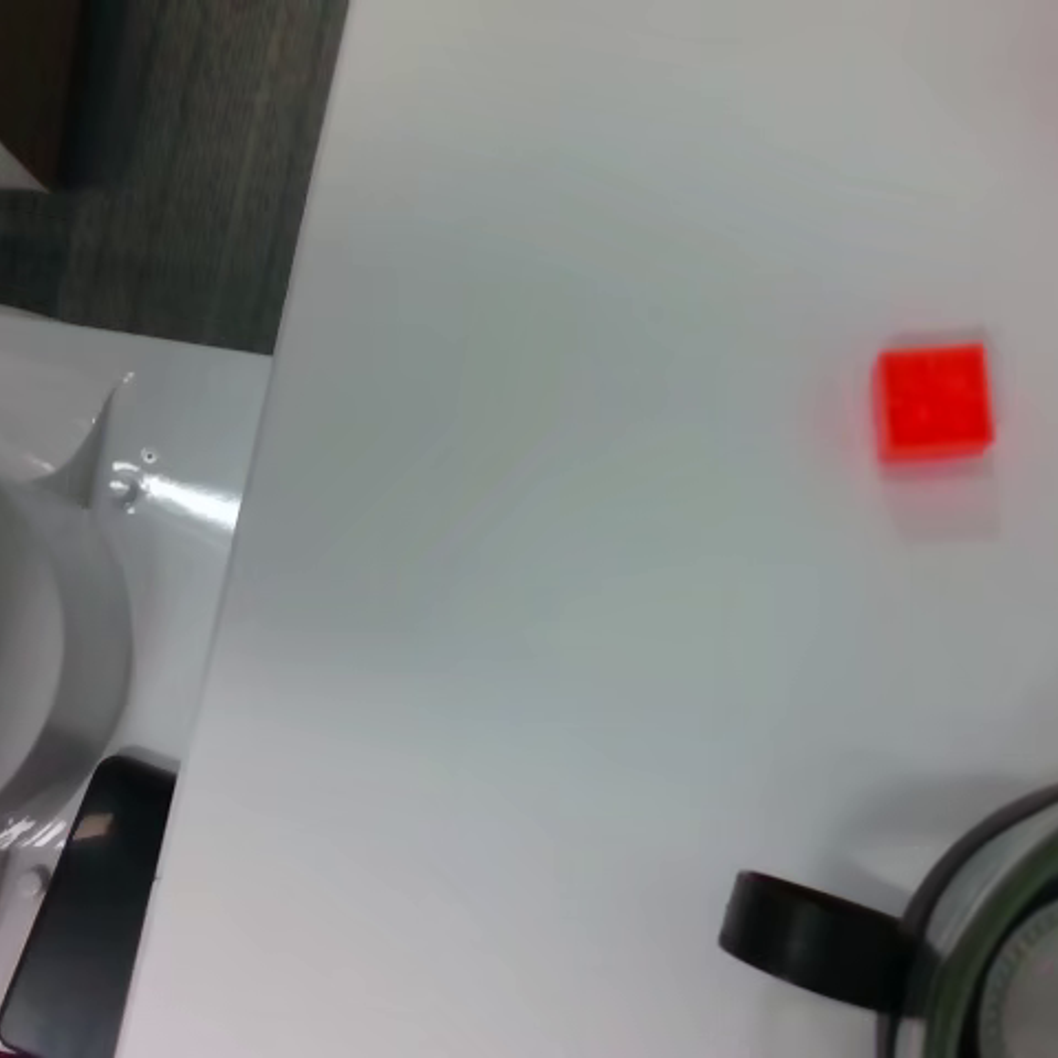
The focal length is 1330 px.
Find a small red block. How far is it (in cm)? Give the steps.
Location: (935, 402)
Edge pixels: (927, 345), (937, 468)
Apparent size = √((937 − 927)² + (468 − 345)²) = 123 px
Actual size ≈ 2.1 cm
Depth = focal length × actual size ÷ apparent size = 1330 × 2.1 ÷ 123 = 22.7 cm
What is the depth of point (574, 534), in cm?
22.1
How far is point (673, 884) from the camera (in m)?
0.212
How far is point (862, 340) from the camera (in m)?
0.224
